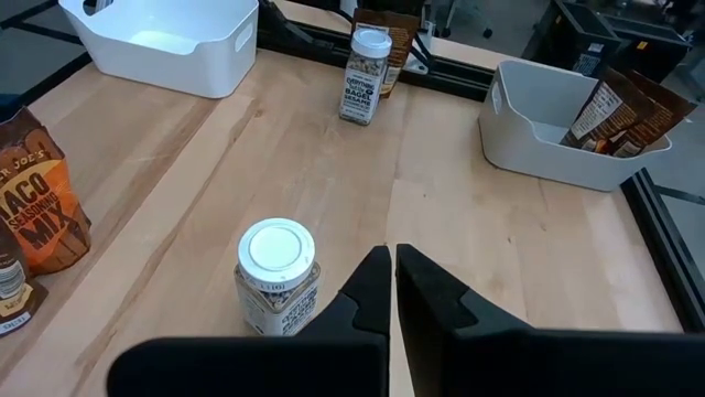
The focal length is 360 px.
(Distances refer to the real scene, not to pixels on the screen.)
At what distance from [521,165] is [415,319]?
41.8cm

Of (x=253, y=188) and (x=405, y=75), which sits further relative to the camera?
(x=405, y=75)

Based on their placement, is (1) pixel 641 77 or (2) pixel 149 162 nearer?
(2) pixel 149 162

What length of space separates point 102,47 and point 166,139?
0.15 meters

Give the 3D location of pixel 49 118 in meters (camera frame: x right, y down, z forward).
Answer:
(-0.336, -0.089, 0.388)

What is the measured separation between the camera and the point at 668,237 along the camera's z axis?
393 mm

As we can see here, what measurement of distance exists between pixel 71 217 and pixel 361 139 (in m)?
0.30

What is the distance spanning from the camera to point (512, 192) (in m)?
0.43

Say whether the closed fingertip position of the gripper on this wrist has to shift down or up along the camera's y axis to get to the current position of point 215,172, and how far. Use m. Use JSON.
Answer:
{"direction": "up", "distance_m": 0.047}

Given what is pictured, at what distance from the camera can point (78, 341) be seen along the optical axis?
0.25 m

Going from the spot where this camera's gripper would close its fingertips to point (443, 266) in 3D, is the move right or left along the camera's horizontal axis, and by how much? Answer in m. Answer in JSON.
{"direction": "right", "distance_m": 0.075}

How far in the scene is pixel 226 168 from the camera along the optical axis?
0.38 m

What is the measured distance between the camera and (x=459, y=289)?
0.08 metres

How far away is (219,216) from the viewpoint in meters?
0.34

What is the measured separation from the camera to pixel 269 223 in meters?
0.22

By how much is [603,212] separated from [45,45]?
2262mm

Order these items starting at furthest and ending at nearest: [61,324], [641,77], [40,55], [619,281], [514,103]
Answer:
1. [40,55]
2. [514,103]
3. [641,77]
4. [619,281]
5. [61,324]

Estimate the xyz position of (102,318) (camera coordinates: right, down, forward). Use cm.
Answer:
(-19.1, 9.0, 26.7)

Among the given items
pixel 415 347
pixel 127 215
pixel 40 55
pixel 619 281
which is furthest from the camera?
pixel 40 55

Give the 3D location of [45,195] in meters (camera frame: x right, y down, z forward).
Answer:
(-0.219, -0.003, 0.250)

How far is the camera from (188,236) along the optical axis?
322 millimetres

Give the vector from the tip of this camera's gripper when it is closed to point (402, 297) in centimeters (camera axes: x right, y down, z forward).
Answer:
(0.1, 0.5, -2.2)

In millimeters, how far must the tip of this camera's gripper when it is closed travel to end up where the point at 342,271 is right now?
222

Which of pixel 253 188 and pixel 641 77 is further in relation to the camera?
pixel 641 77

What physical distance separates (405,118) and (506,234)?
0.21 m

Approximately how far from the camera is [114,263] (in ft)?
0.97

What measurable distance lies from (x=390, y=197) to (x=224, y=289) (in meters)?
0.19
